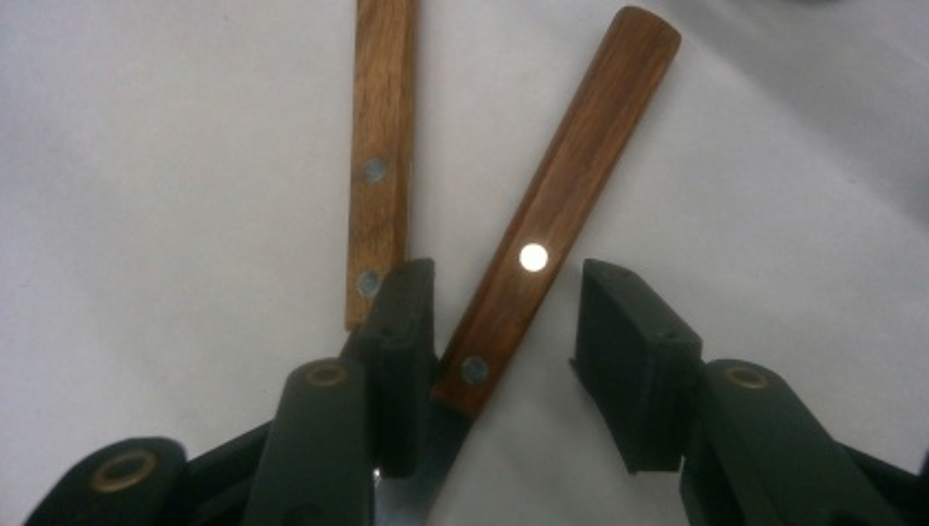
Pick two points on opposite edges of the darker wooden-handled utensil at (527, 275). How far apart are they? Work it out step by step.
Actual size ~ 1.3 cm
Opposite edges: (494, 258), (549, 286)
Size in pixels = sqrt((549 - 494)**2 + (286 - 258)**2) = 62 px
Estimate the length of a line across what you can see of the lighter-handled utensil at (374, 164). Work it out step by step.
Actual size ~ 1.4 cm
Opposite edges: (352, 164), (409, 166)
Size in pixels = sqrt((409 - 352)**2 + (166 - 164)**2) = 57 px
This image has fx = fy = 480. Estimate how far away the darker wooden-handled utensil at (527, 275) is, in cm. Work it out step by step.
Distance from the camera = focal length * actual size / size in pixels = 480 * 1.3 / 62 = 10.1 cm
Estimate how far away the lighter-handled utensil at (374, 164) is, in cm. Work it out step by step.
Distance from the camera = focal length * actual size / size in pixels = 480 * 1.4 / 57 = 11.8 cm
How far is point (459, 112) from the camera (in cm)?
12.3
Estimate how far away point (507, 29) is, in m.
0.124
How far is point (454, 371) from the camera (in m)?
0.103
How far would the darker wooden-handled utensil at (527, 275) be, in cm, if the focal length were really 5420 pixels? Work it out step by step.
Distance from the camera = focal length * actual size / size in pixels = 5420 * 1.3 / 62 = 113.6 cm
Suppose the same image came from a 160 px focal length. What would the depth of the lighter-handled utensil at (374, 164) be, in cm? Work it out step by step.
Distance from the camera = focal length * actual size / size in pixels = 160 * 1.4 / 57 = 3.9 cm
